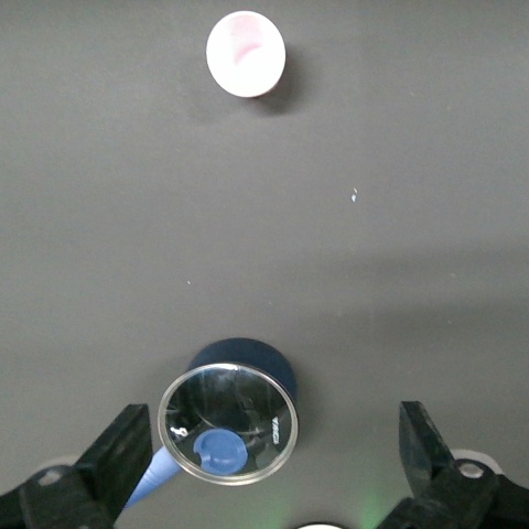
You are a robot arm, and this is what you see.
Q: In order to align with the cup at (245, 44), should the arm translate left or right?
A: left
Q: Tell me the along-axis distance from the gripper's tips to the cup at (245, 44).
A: 0.285 m
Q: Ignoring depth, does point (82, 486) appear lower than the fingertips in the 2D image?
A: yes
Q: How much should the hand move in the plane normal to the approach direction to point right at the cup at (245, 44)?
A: 0.048 m to the left and 0.263 m up
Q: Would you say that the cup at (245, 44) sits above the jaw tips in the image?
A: yes
